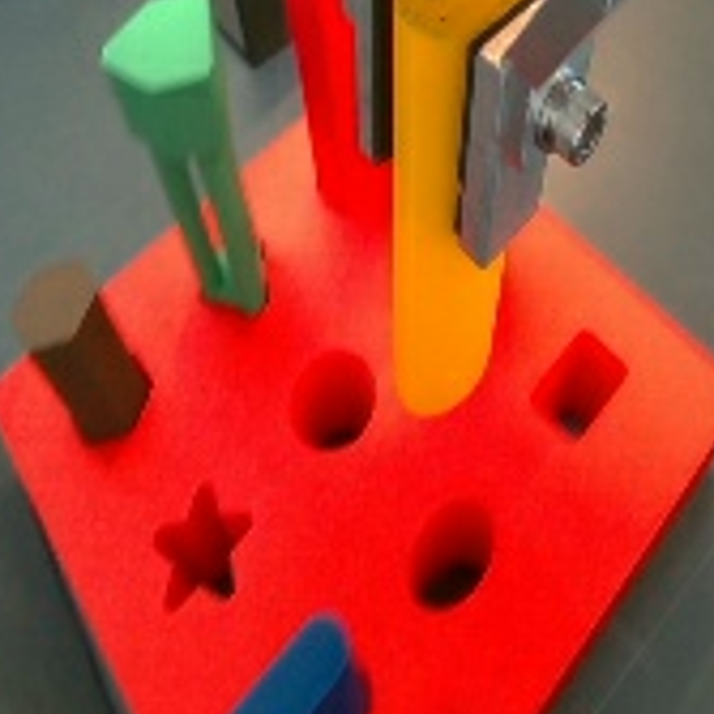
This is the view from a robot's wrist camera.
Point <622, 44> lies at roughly 427 millimetres from the camera.
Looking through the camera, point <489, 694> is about 226 millimetres away.
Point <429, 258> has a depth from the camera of 150 millimetres.
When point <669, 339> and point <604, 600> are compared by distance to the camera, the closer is point <604, 600>.
